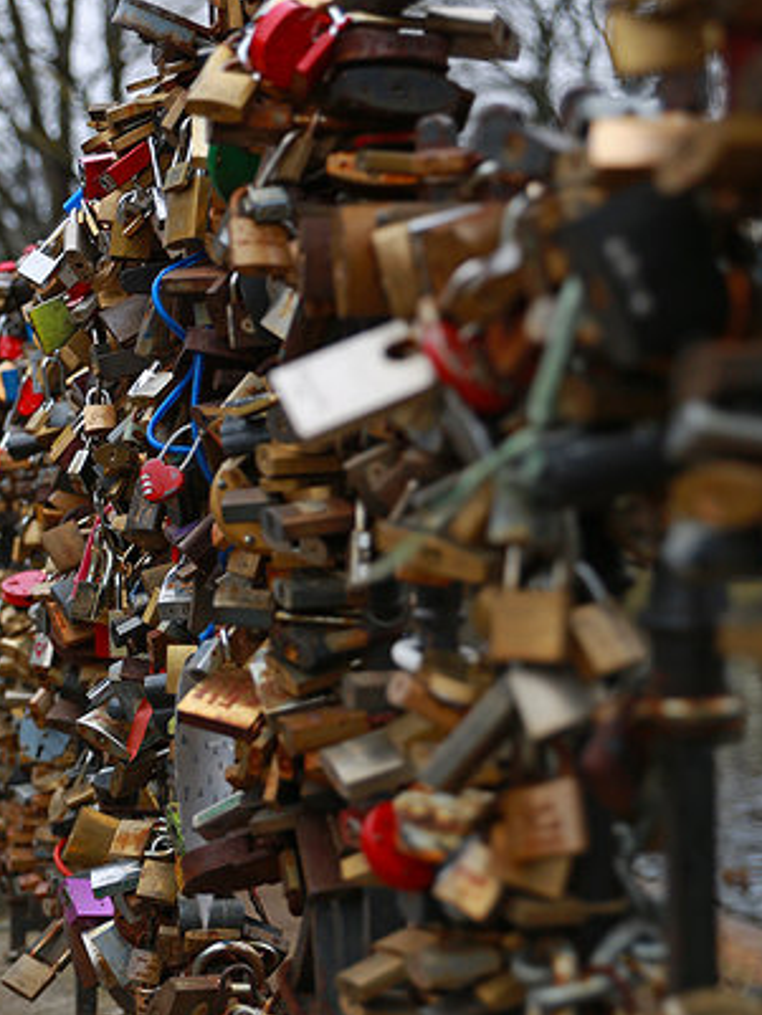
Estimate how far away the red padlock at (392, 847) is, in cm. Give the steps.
Opposite edges: (370, 809), (424, 892)
Physical size ≈ 9.0 cm
Size in the image = sqrt((424 - 370)^2 + (892 - 809)^2) = 99 px
Focal length ≈ 2220 px
Depth = focal length * physical size / size in the image = 2220 * 9.0 / 99 = 201.8 cm
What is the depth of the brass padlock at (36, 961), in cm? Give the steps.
Opposite edges: (66, 924), (5, 989)
Physical size ≈ 17.2 cm
Size in the image = sqrt((66 - 5)^2 + (989 - 924)^2) = 89 px
Depth = focal length * physical size / size in the image = 2220 * 17.2 / 89 = 429.0 cm
